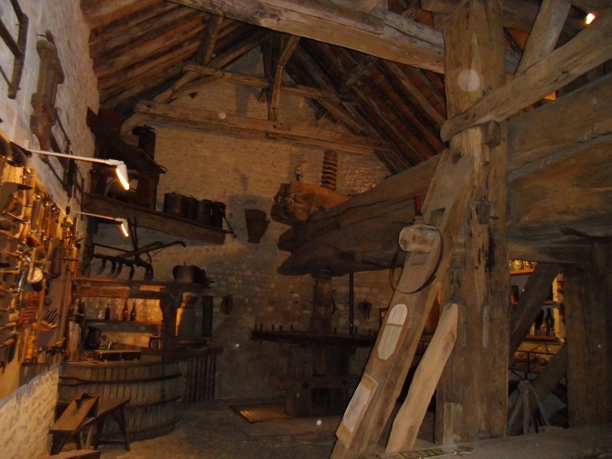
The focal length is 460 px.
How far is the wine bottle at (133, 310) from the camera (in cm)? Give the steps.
Opposite edges: (134, 301), (133, 321)
Actual span ≈ 30.2 cm
Span in the image = sqrt((134 - 133)^2 + (321 - 301)^2) = 20 px
Distance = focal length * actual span / span in the image = 460 * 30.2 / 20 = 694.6 cm
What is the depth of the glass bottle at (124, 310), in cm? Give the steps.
Opposite edges: (125, 299), (124, 321)
Actual span ≈ 33.7 cm
Span in the image = sqrt((125 - 124)^2 + (321 - 299)^2) = 22 px
Distance = focal length * actual span / span in the image = 460 * 33.7 / 22 = 704.6 cm
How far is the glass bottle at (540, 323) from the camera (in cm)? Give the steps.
Opposite edges: (541, 309), (536, 334)
Actual span ≈ 37.3 cm
Span in the image = sqrt((541 - 536)^2 + (334 - 309)^2) = 25 px
Distance = focal length * actual span / span in the image = 460 * 37.3 / 25 = 686.3 cm
